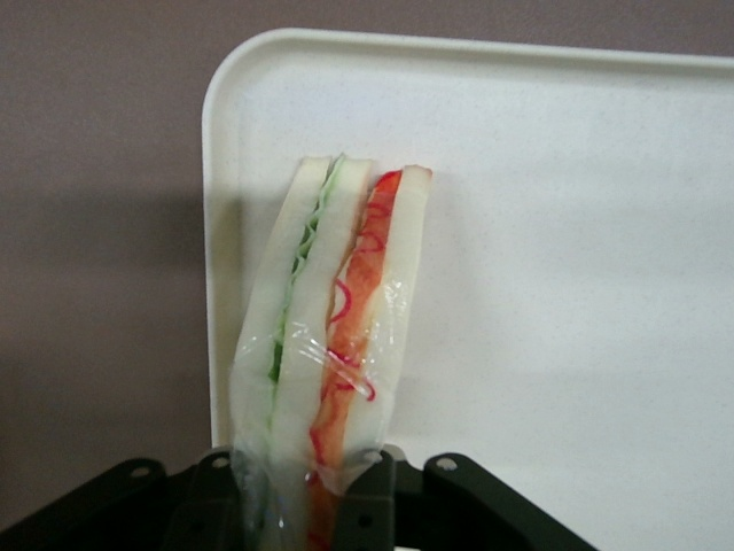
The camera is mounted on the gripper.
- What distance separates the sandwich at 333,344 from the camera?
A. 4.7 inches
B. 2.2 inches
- A
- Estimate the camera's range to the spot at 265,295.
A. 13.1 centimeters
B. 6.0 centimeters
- A
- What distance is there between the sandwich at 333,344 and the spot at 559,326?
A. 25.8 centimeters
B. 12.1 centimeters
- B
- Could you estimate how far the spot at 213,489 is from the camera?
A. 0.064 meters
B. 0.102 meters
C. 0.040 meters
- B
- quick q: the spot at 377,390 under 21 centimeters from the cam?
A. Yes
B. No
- A
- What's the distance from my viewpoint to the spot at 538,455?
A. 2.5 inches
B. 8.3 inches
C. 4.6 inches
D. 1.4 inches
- B
